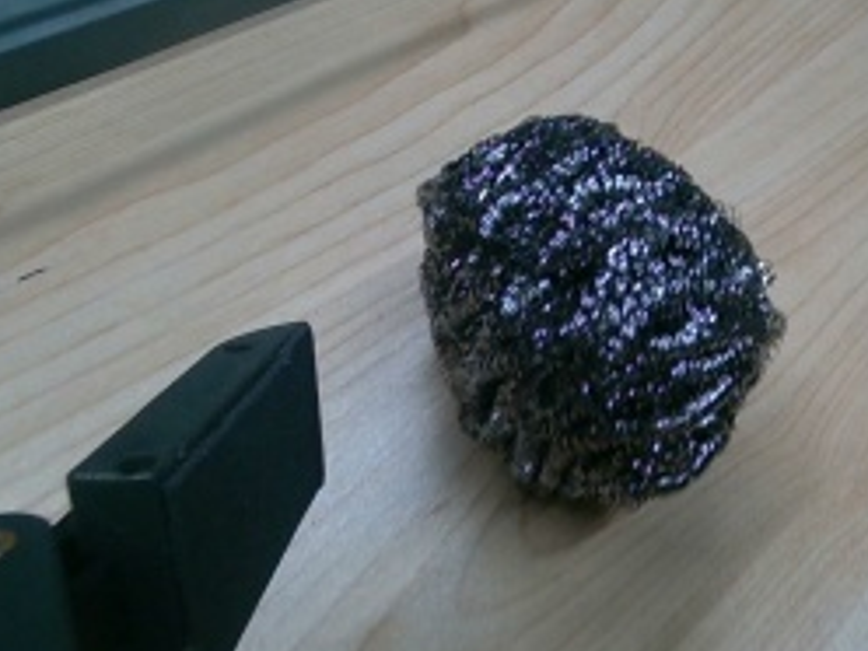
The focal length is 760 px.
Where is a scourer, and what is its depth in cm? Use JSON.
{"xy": [607, 323], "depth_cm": 10.3}
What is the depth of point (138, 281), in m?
0.152
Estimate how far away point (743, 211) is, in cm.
18.5
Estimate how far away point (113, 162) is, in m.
0.171
